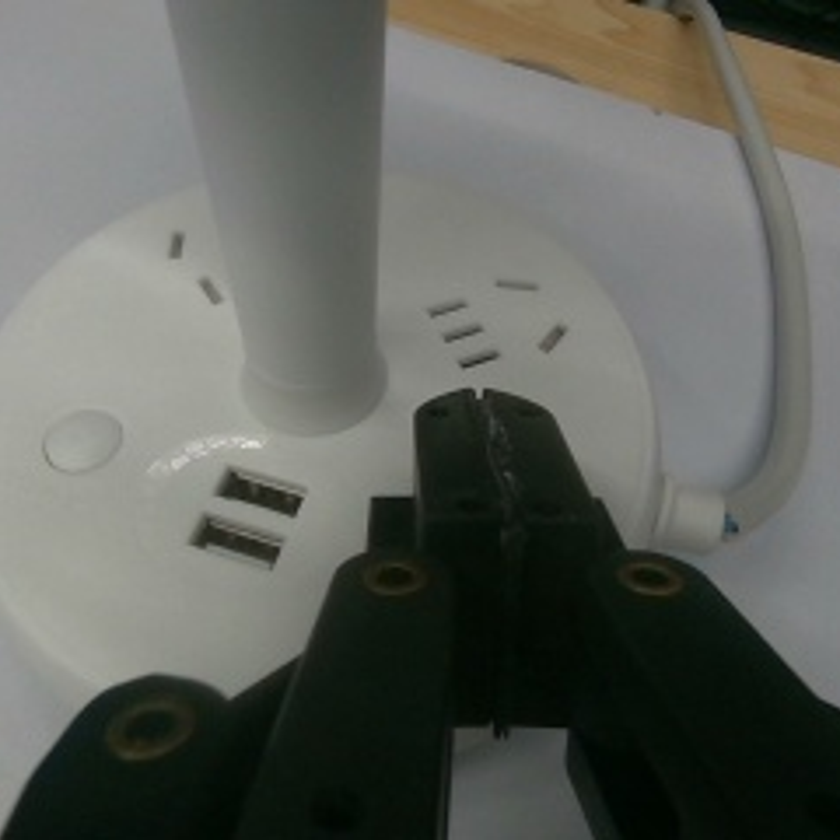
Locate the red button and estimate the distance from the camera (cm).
can't see any red button
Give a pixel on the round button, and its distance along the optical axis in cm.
(82, 439), 12 cm
